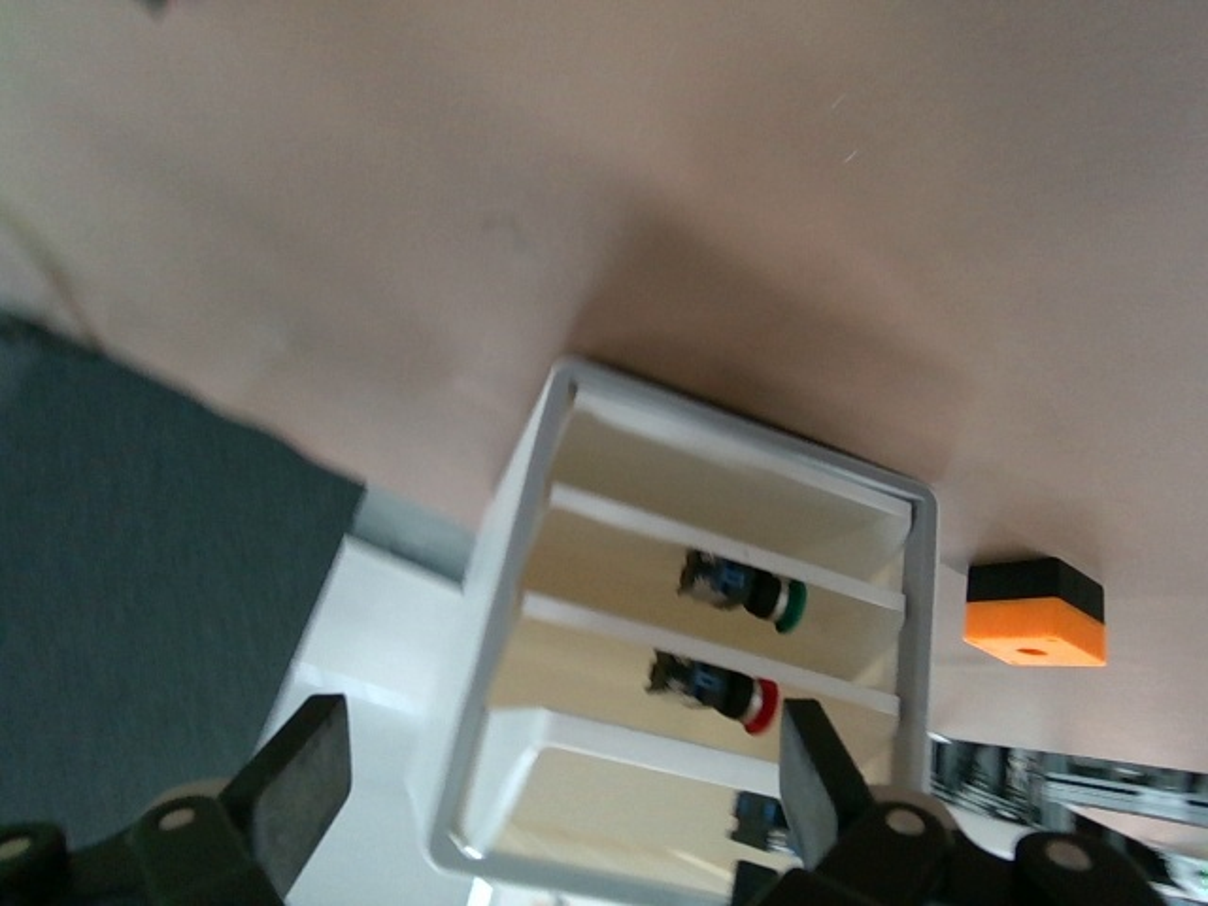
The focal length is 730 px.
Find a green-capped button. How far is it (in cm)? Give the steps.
Pixel: (746, 589)
Opposite edges: (680, 574), (803, 610)
Size in the image = sqrt((803 - 680)^2 + (610 - 574)^2) = 128 px
Real size ≈ 8.2 cm
Depth = focal length * real size / size in the image = 730 * 8.2 / 128 = 46.8 cm
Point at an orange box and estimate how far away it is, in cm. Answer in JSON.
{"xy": [1035, 616], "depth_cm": 55.5}
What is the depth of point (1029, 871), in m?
0.10
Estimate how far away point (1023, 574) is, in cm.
57.5
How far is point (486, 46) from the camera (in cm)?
28.0
